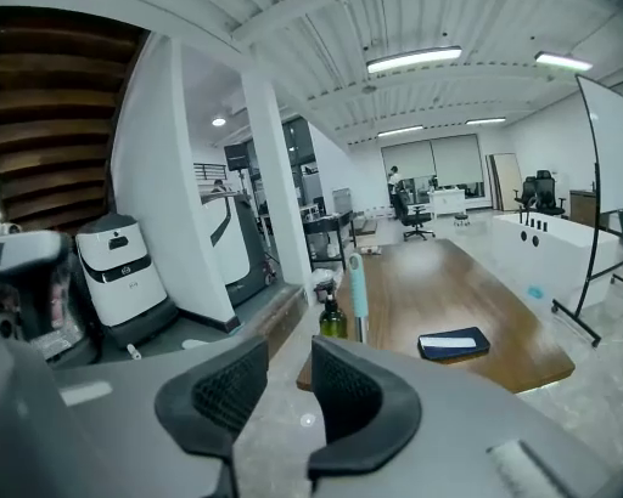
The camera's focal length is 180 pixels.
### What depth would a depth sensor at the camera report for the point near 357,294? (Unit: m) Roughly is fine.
0.3 m

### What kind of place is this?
A large open office or workshop

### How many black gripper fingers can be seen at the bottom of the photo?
There are two black gripper fingers.

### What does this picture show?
A gripper's two black fingers are in front of a wooden table with a teal-handled tool, a green bottle and a dark blue item on it, in a large white room with office chairs and white machines.

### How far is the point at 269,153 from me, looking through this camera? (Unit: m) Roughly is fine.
1.6 m

